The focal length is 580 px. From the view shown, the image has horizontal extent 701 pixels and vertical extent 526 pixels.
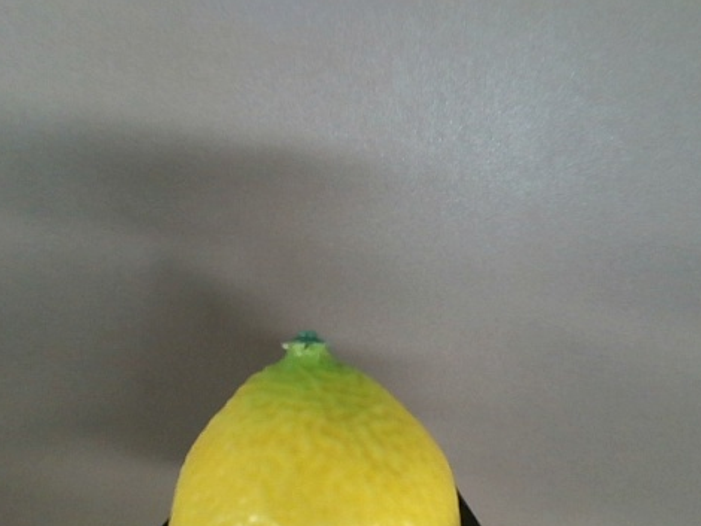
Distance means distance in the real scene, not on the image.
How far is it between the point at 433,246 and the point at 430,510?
0.132m

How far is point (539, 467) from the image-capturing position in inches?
9.72

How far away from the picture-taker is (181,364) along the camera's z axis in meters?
0.237

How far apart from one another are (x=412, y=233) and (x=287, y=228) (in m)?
0.049

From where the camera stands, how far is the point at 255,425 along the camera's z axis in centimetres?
11.4

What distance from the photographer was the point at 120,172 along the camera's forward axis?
0.222 m

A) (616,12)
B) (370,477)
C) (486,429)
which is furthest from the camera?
(486,429)

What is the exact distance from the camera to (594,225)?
227mm

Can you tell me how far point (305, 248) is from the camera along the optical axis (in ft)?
0.748

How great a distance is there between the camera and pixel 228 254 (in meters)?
0.228

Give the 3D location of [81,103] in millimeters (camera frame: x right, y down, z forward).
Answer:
(-99, -59, 216)

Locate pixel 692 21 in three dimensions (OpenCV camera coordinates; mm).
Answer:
(127, -90, 213)

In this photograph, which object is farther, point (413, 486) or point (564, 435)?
point (564, 435)

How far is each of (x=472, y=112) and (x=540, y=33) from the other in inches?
1.47

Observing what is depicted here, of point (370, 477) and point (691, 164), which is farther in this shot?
point (691, 164)

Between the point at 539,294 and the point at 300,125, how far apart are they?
0.116 m

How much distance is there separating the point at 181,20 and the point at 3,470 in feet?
0.650

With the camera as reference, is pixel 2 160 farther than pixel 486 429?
No

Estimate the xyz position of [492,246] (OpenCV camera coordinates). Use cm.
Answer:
(5.7, -0.6, 22.9)

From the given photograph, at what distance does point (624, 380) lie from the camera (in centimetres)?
24.0

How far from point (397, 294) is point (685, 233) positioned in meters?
0.119

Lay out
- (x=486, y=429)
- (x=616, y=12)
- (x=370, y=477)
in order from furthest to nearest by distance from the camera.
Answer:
1. (x=486, y=429)
2. (x=616, y=12)
3. (x=370, y=477)

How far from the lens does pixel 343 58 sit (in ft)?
0.704
